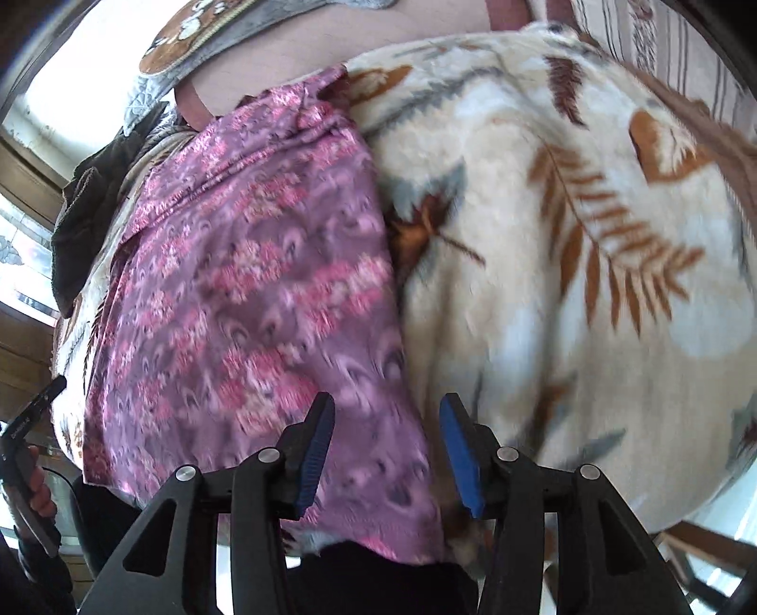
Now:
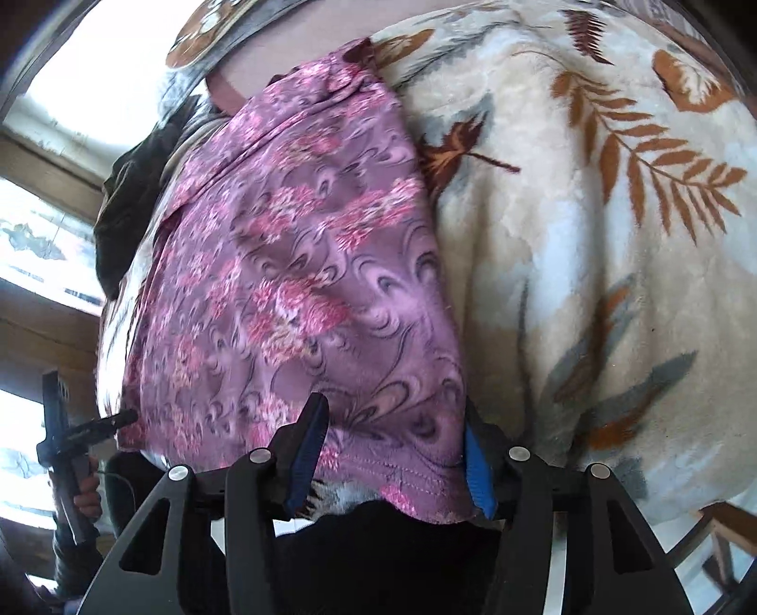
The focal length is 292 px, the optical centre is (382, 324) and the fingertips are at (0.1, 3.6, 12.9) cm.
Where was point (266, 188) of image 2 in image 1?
[231, 238]
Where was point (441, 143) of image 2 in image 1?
[411, 218]
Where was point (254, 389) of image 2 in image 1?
[231, 451]
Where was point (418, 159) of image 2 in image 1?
[386, 233]
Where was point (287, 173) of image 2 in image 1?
[252, 225]
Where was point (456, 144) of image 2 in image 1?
[425, 222]
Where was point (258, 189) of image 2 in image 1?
[222, 236]
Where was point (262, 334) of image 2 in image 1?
[235, 401]
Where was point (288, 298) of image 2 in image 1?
[260, 369]
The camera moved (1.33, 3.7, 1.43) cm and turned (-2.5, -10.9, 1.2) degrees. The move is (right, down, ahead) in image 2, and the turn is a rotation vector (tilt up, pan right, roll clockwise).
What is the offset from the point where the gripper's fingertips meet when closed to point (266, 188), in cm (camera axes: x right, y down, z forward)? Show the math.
Match in image 1: (231, 238)
Lens distortion: too large to triangulate
Depth by eye ~ 22.6 cm
Right of the camera ~ -10.3 cm
Down from the camera ~ -12.1 cm
Offset = (right, down, depth) - fingertips = (-10.3, -12.1, 22.6) - (0.1, 3.6, 12.9) = (-10.4, -15.7, 9.7) cm
Would the fingertips close on that exact spot? no
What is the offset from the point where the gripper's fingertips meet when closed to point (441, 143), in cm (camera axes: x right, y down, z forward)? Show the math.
Match in image 1: (411, 218)
Lens distortion: too large to triangulate
Depth by eye ~ 15.9 cm
Right of the camera ~ 3.8 cm
Down from the camera ~ -11.6 cm
Offset = (right, down, depth) - fingertips = (3.8, -11.6, 15.9) - (0.1, 3.6, 12.9) = (3.7, -15.2, 3.0) cm
Would the fingertips close on that exact spot? no
